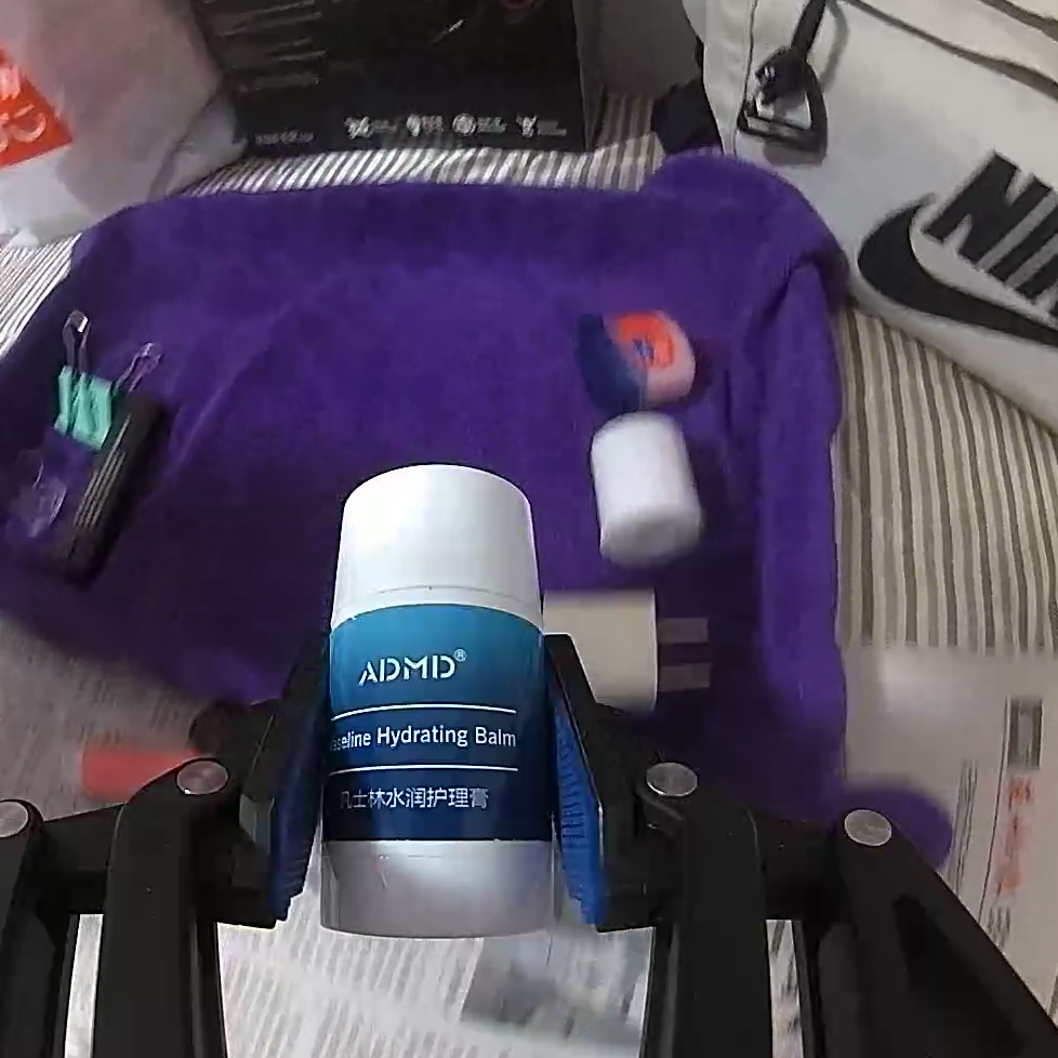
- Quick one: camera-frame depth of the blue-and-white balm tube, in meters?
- 0.085 meters
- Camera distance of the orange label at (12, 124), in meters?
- 0.279 meters
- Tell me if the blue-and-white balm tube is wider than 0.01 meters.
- Yes
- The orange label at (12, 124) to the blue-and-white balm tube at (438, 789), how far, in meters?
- 0.394 meters
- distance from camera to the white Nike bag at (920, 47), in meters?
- 0.137 meters
